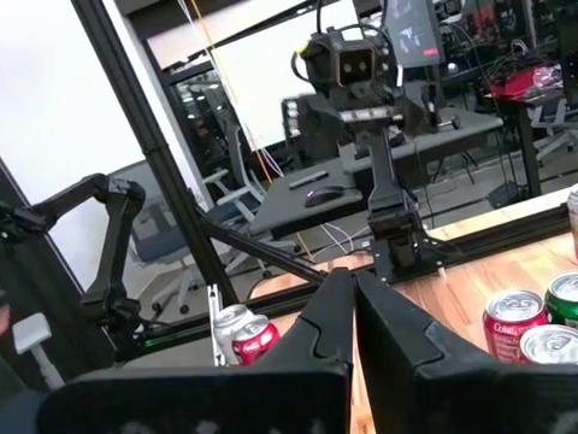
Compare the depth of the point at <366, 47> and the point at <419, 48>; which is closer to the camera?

point at <366, 47>

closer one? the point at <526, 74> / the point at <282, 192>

point at <282, 192>

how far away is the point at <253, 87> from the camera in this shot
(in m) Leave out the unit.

3.26

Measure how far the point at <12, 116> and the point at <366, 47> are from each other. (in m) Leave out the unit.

2.86

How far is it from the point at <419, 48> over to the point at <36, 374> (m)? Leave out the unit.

1.77

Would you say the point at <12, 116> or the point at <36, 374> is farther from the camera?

point at <12, 116>

